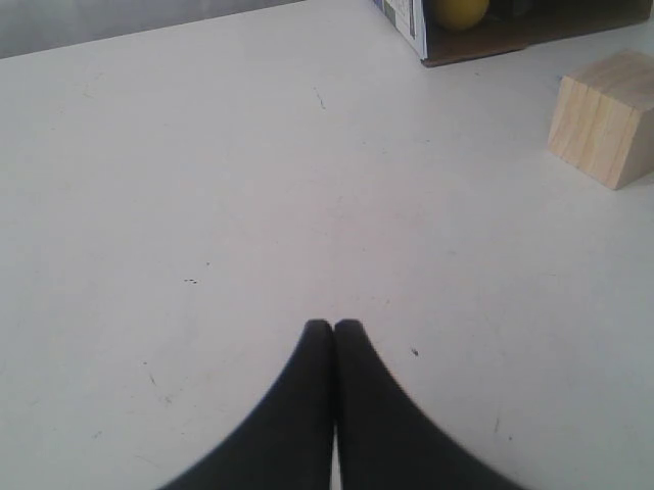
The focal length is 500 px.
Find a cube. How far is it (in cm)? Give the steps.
Location: (605, 116)
Edge pixels: (600, 60), (600, 182)
Size in pixels = 182 - 60 = 122 px
Actual size: about 9.6 cm
Distance = focal length * actual size / size in pixels = 500 * 9.6 / 122 = 39.3 cm
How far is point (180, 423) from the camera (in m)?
0.265
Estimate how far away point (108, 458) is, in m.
0.256
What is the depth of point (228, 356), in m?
0.296
